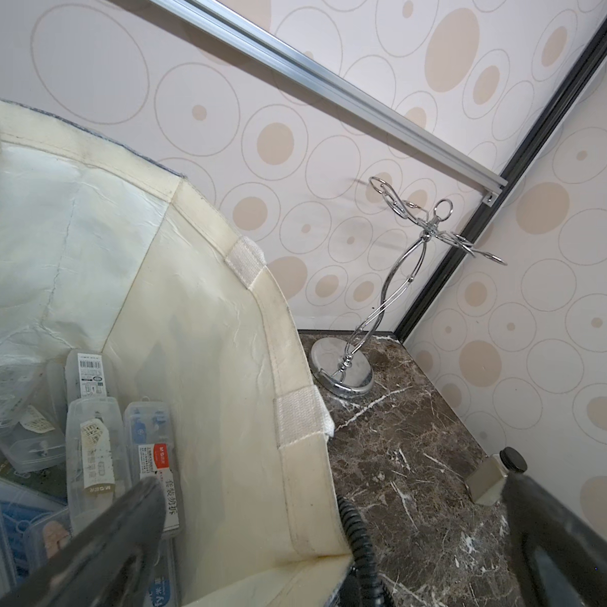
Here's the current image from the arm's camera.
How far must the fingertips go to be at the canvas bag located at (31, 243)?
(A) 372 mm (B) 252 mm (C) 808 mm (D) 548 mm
(A) 372 mm

